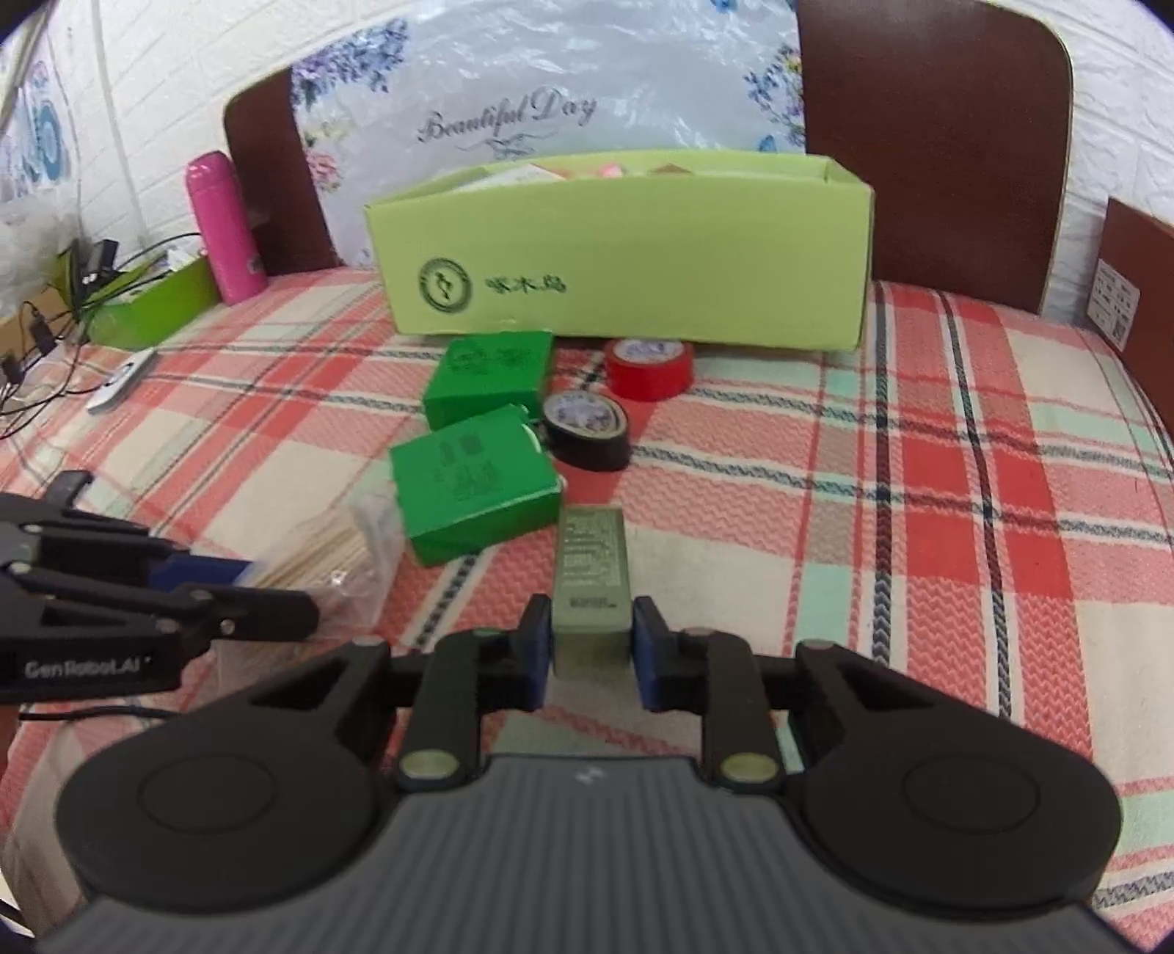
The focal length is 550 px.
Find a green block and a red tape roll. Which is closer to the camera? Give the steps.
Green block: at (478, 481), depth ≈ 21.3 cm
Red tape roll: at (646, 369), depth ≈ 26.4 cm
Compare the depths: 21.3 < 26.4
Answer: green block
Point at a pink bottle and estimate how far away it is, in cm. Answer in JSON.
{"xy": [210, 177], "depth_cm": 44.8}
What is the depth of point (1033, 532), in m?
0.177
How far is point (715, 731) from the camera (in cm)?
6.5
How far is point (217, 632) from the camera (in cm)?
12.3
